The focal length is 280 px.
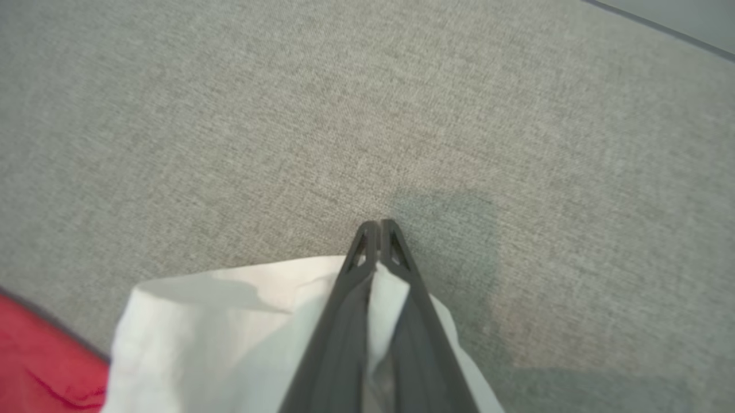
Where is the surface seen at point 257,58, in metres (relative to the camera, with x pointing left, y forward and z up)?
(0.040, 0.103, 0.055)

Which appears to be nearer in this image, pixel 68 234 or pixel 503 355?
pixel 503 355

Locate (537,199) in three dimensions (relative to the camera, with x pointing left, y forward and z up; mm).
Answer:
(-56, 90, 2)

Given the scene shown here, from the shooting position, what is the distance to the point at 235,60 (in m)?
0.104

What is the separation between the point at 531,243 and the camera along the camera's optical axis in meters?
0.085

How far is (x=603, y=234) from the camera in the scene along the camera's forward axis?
8.4 centimetres

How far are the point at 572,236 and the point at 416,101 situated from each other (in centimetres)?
6.7

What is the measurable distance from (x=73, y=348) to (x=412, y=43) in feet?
0.546

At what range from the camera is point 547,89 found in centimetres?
9.7

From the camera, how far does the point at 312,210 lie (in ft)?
0.302

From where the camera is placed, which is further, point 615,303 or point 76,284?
point 76,284

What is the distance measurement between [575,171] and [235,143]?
0.115 meters

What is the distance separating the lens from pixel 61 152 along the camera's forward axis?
0.106 meters

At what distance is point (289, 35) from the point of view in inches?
4.18

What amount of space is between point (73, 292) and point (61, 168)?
0.049m

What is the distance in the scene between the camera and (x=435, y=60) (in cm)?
10.1
